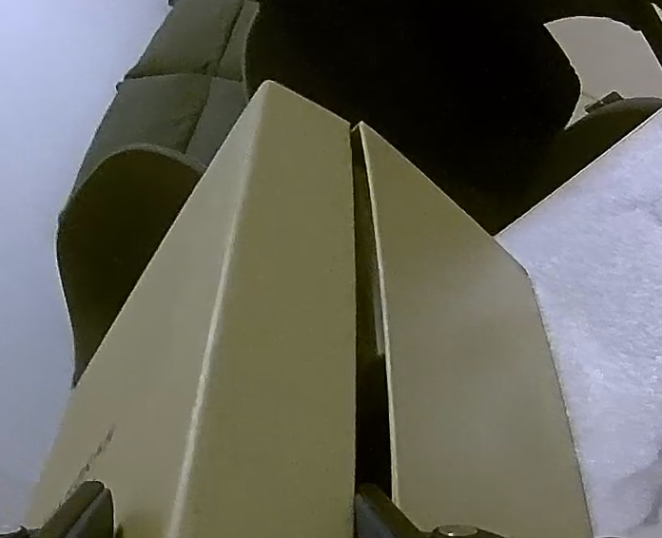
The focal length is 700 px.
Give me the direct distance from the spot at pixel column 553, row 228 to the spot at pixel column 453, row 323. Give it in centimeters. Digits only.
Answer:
16.6
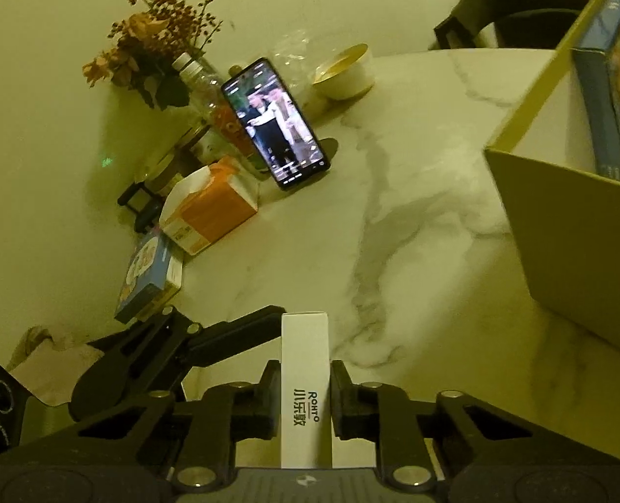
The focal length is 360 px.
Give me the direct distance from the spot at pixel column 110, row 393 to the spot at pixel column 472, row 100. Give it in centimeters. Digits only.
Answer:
38.9
